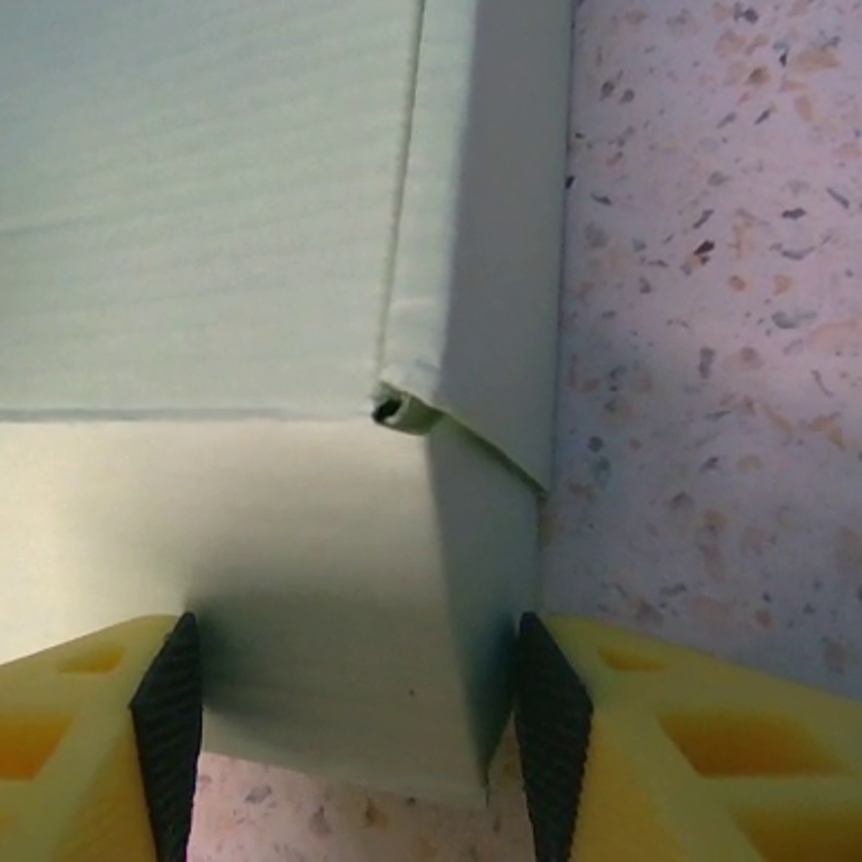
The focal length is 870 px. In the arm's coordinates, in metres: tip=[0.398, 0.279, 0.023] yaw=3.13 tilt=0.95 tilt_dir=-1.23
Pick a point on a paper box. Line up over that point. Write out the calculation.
Paper box: pixel (149, 116)
Going straight down, the gripper lands at: (360, 661)
Gap right in the picture ≈ -0.015 m
Gap up in the picture ≈ 0.059 m
Picture right, in the arm's axes = (cos(yaw), sin(yaw)) = (cos(3.13), sin(3.13)) = (-1.000, 0.012)
Picture up, in the arm's axes = (-sin(yaw), cos(yaw)) = (-0.012, -1.000)
Move = gap right × picture right + gap up × picture up = -0.015 × (-1.000, 0.012) + 0.059 × (-0.012, -1.000) = (0.014, -0.059) m
New position = tip + move = (0.398, 0.279) + (0.014, -0.059) = (0.412, 0.220) m
Distance to move = √(0.014² + (-0.059)²) = 0.061 m
Lined up before the move (within 0.02 m)? 0.061 ≥ 0.02, so no
